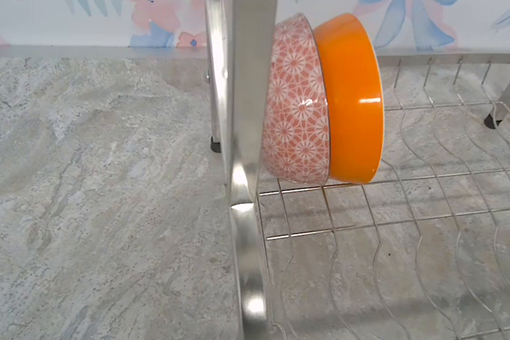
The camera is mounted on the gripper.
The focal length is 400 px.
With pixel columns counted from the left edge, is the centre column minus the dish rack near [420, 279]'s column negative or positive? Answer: Negative.
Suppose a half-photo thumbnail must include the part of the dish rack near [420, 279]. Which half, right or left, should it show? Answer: Right.
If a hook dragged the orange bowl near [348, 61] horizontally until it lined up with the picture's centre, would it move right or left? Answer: Left.
